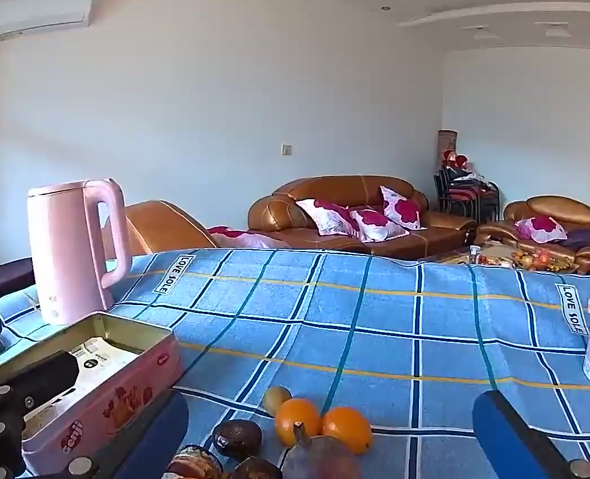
Compute the depth of the spot at 588,202 in camera coordinates. [metres]
Answer:
Approximately 2.85 meters
Which would the camera see as farther away: the spot at 418,76 or the spot at 249,286?
Answer:
The spot at 418,76
Roughly how much farther back than the spot at 389,320 is the spot at 529,99? [metres]
Answer:
Approximately 2.87 meters
Find which of the spot at 219,110 and the spot at 107,283 lies farther from the camera.
Answer:
The spot at 219,110
